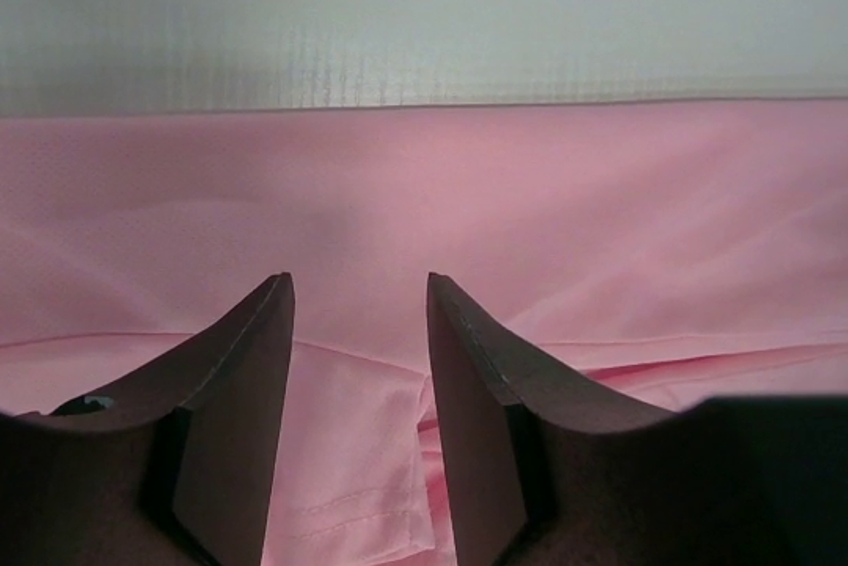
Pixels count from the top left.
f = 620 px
**Question:** Tell me how far the end effector's fingertips are from the pink cloth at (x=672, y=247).
a: 7 cm
b: 45 cm
c: 13 cm
d: 24 cm
**Answer:** c: 13 cm

